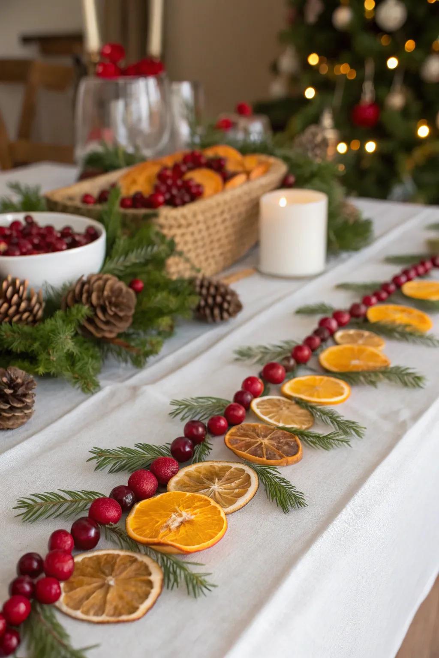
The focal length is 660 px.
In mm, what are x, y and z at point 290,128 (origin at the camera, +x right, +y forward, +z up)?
(293, 2715, 823)

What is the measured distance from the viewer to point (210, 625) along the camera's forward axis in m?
0.38

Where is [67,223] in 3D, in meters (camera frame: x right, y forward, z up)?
(-0.19, 0.83, 0.13)

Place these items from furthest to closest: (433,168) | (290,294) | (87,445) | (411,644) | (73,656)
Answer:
(433,168) > (290,294) > (411,644) > (87,445) > (73,656)

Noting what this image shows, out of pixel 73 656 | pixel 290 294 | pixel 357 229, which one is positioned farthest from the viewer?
pixel 357 229

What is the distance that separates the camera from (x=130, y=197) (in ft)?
3.04

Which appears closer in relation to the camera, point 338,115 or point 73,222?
point 73,222

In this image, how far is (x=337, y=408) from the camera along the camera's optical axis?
63 cm

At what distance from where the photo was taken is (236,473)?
20.1 inches

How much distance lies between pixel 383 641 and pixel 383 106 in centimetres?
241

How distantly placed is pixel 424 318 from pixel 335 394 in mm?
233

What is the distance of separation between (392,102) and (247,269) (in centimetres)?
174

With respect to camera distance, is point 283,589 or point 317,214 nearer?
point 283,589

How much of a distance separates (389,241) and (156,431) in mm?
712

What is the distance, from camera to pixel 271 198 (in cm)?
100

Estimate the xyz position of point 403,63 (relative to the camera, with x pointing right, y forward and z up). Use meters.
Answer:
(0.70, 2.50, 1.00)

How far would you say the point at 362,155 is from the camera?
2.67 metres

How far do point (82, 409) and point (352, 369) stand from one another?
0.28 metres

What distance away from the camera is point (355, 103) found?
2.67 m

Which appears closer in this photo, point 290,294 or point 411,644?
point 411,644

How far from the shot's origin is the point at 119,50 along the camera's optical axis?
1312 millimetres

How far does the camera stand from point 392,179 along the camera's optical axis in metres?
2.65

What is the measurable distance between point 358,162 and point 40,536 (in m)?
2.50
